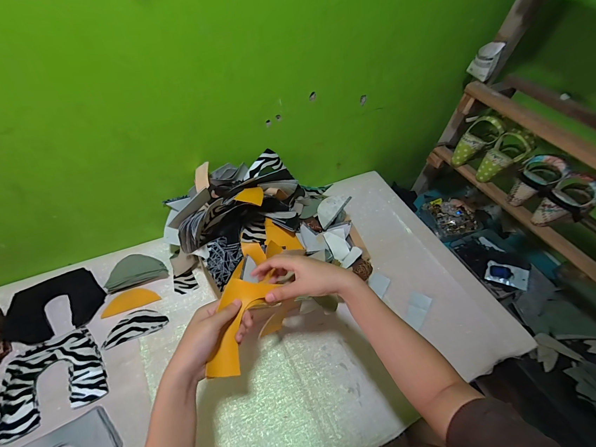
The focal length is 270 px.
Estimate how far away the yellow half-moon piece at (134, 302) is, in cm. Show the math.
Opposite edges: (101, 316), (160, 297)
Real span across the view ~ 13.9 cm
Span in the image = sqrt((160 - 101)**2 + (316 - 297)**2) = 62 px
Distance = focal length * real span / span in the image = 270 * 13.9 / 62 = 60.5 cm
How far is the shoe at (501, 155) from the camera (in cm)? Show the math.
Opposite edges: (475, 176), (533, 140)
Real span across the view ~ 18.2 cm
Span in the image = sqrt((533 - 475)**2 + (176 - 140)**2) = 68 px
Distance = focal length * real span / span in the image = 270 * 18.2 / 68 = 72.3 cm
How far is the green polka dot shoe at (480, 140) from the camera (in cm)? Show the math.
Opposite edges: (451, 165), (498, 118)
Real span across the view ~ 18.8 cm
Span in the image = sqrt((498 - 451)**2 + (165 - 118)**2) = 66 px
Distance = focal length * real span / span in the image = 270 * 18.8 / 66 = 76.9 cm
